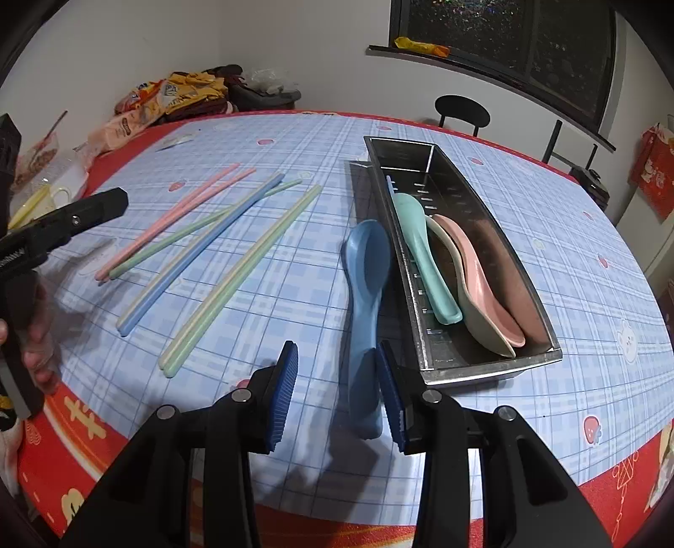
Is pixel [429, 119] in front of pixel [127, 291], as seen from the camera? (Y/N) N
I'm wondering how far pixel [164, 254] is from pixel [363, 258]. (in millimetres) 177 millimetres
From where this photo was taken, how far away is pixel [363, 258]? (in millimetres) 185 millimetres
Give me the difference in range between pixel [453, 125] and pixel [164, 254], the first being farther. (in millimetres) 774 millimetres
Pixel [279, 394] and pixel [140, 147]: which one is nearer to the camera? pixel [279, 394]
